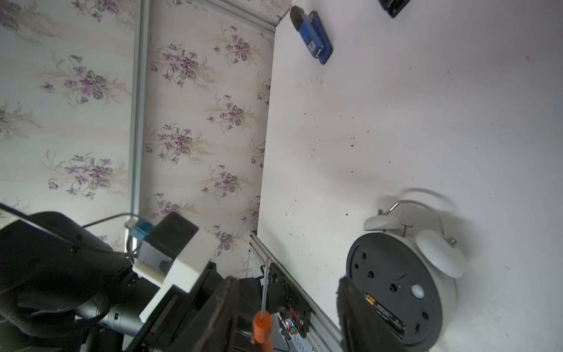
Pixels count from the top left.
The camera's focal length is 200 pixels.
does the spot at (367, 187) sit further than 29 in away from the lens
Answer yes or no. Answer: No.
Need depth of the spot at (426, 314) from the camera. Report lengths in inches. Number only. Answer: 7.7
camera to the spot at (381, 282) distance pls
Report lengths in inches. Number only. Answer: 9.3
depth of the spot at (104, 111)
Report lengths in inches. Number only. Answer: 21.5
